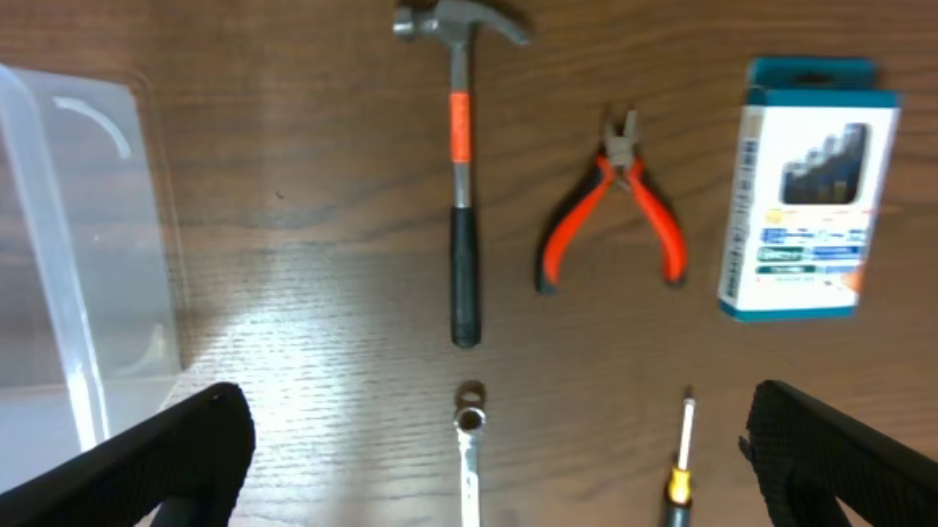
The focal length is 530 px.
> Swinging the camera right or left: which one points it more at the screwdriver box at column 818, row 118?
Right.
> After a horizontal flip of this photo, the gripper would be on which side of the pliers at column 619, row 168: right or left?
Right.
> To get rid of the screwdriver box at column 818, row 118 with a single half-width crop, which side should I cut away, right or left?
Right.
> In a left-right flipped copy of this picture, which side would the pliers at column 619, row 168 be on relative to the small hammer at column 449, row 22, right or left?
Left.
